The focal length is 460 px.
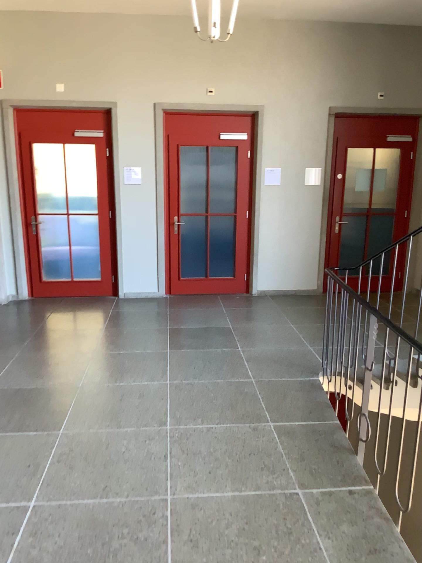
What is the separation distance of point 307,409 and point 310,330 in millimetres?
1760

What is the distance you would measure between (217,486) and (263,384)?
129 cm

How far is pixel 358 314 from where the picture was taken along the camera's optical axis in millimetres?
3016

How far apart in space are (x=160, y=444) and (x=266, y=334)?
2.21 meters

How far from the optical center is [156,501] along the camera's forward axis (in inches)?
92.8

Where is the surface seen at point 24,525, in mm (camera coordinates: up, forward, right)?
(-1180, 2188, -877)

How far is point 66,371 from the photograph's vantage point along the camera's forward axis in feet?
12.7

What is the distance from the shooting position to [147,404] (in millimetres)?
3346

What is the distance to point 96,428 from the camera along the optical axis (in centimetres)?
302

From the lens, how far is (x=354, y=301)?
308cm

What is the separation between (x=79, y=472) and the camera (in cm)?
258

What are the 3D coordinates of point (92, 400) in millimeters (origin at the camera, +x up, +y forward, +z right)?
(-914, 3398, -863)

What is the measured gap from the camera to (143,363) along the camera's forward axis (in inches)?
161

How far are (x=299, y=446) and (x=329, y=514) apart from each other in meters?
0.58

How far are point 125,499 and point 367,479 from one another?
1.31 meters

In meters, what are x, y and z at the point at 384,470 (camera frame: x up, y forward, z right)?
(-1.00, 2.37, 0.89)

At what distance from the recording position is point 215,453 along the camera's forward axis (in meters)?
2.77
